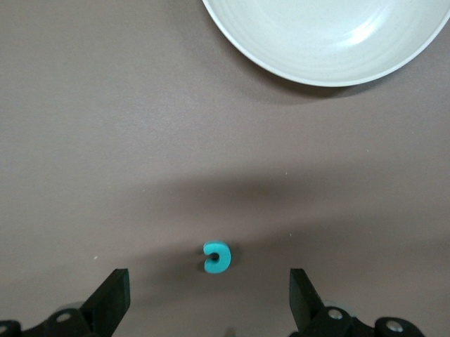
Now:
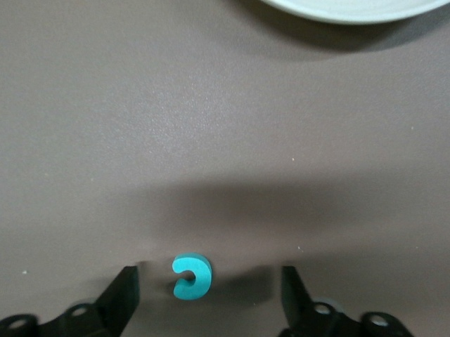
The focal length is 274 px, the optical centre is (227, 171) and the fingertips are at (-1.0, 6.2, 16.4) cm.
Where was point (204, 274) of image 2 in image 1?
[226, 254]
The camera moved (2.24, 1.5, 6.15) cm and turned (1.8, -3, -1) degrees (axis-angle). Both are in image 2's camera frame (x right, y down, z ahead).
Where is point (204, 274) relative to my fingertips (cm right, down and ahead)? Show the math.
Same point in image 1: (226, 254)
Lens distortion: small
With the camera's turn undone = (226, 254) rotated by (-1.8, 3, 1) degrees = (239, 264)
Parallax in x = 239 − 204 = 35 px
Pixels from centre = 239 − 227 = 12 px
Depth = (focal length × move right − pixels from centre × move ahead) / parallax = (274 × 2.24 − 12 × 6.15) / 35 = (613.76 − 73.8) / 35 = 539.96 / 35 = 15.4 cm
Right of the camera = (x − centre x) × depth / focal length = (204 − 227) × 15.4 / 274 = -1.3 cm
Down from the camera = (y − centre y) × depth / focal length = (274 − 171) × 15.4 / 274 = 5.8 cm
Offset = (right, down, depth) − fingertips = (-1.3, 5.8, 15.4) − (-1.0, 6.2, 16.4) = (-0.3, -0.4, -1.0) cm
Would the fingertips close on that exact spot? yes
